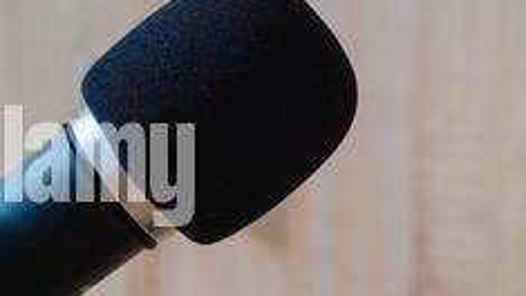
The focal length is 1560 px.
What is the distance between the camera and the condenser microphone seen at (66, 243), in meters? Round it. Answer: The depth of the condenser microphone seen at (66, 243) is 0.46 meters.
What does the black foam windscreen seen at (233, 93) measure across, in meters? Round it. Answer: The true width of the black foam windscreen seen at (233, 93) is 0.07 meters.
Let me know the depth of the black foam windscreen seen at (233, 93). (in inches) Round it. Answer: Along the camera's viewing axis, the black foam windscreen seen at (233, 93) is 17 inches out.
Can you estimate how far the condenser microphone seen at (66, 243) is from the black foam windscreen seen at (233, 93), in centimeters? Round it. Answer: The real-world distance between the black foam windscreen seen at (233, 93) and the condenser microphone seen at (66, 243) is approximately 7 centimeters.
